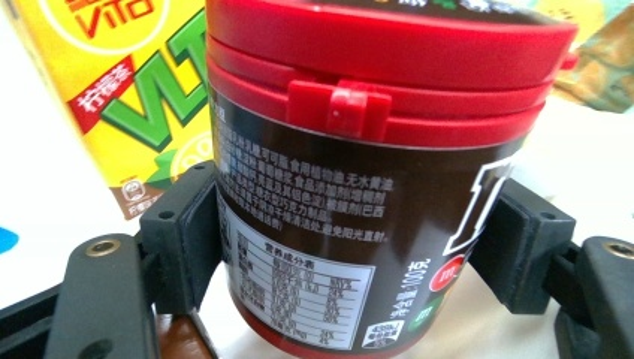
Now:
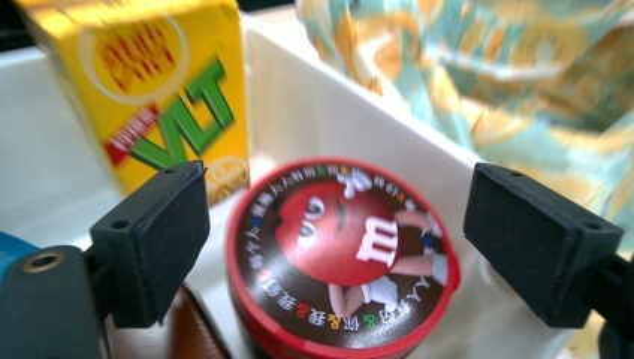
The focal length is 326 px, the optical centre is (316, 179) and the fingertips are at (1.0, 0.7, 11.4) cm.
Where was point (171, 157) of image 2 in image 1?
[150, 124]
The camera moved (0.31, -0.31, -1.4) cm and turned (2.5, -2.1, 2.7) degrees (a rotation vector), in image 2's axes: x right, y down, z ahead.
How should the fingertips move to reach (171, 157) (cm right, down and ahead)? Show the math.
In image 1: (150, 124)
Lens distortion: small
With the camera's turn undone = (150, 124) rotated by (-2.5, 2.1, -2.7) degrees = (164, 147)
Shift in y = 147 - 157 = -10 px
Pixels from centre = 147 - 179 = -32 px
Depth = (focal length * move down - pixels from centre * move ahead) / shift = (326 * (-0.31) - (-32) * (-1.4)) / (-10) = (-101.06 - 44.8) / (-10) = -145.86 / (-10) = 14.6 cm
Right of the camera = (x - centre x) * depth / focal length = (171 - 316) * 14.6 / 326 = -6.5 cm
Down from the camera = (y - centre y) * depth / focal length = (157 - 179) * 14.6 / 326 = -1.0 cm
Offset = (right, down, depth) - fingertips = (-6.5, -1.0, 14.6) - (1.0, 0.7, 11.4) = (-7.5, -1.7, 3.2) cm
Would closing now pinch that exact spot? no
